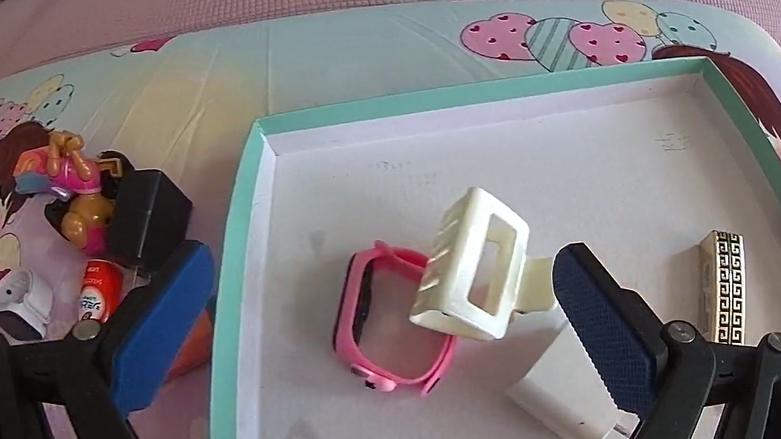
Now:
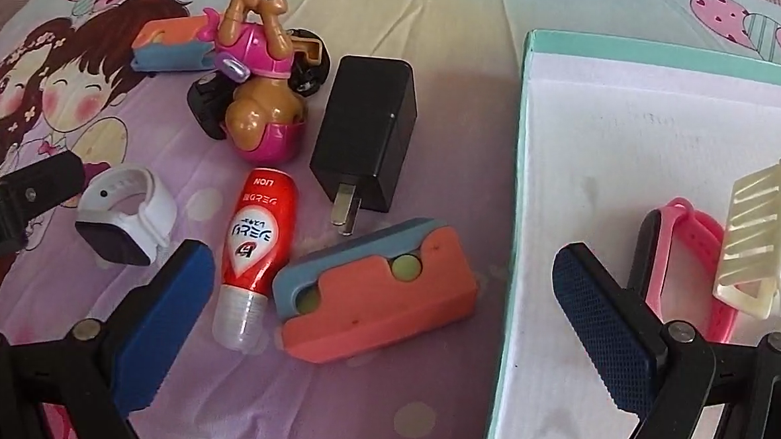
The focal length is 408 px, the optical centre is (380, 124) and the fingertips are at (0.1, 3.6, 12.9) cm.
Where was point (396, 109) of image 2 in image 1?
[151, 207]
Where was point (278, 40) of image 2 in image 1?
[82, 166]
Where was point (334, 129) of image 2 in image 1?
[118, 227]
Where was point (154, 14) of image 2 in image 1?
[28, 143]
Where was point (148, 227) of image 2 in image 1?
[33, 310]
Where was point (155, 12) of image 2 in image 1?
[30, 141]
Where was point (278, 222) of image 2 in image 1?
[104, 295]
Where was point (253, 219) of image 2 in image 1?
[88, 296]
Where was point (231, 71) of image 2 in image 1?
[59, 194]
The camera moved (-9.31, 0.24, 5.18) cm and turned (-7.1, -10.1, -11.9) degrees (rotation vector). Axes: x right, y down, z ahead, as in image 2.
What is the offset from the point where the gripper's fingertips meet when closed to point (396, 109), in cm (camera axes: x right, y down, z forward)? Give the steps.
Same point in image 1: (151, 207)
Lens distortion: too large to triangulate
Depth ≈ 15.1 cm
Right of the camera = (x − centre x) × depth / focal length = (396 − 380) × 15.1 / 408 = 0.6 cm
Down from the camera = (y − centre y) × depth / focal length = (109 − 124) × 15.1 / 408 = -0.6 cm
From the fingertips = (right, down, depth) − fingertips = (0.6, -0.6, 15.1) − (0.1, 3.6, 12.9) = (0.5, -4.2, 2.2) cm
Between the fingers? no
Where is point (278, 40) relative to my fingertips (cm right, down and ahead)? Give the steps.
Same point in image 1: (82, 166)
Lens distortion: too large to triangulate
Depth ≈ 16.5 cm
Right of the camera ≈ -4.3 cm
Down from the camera ≈ -3.5 cm
From the fingertips = (right, down, depth) − fingertips = (-4.3, -3.5, 16.5) − (0.1, 3.6, 12.9) = (-4.4, -7.1, 3.6) cm
Between the fingers? no
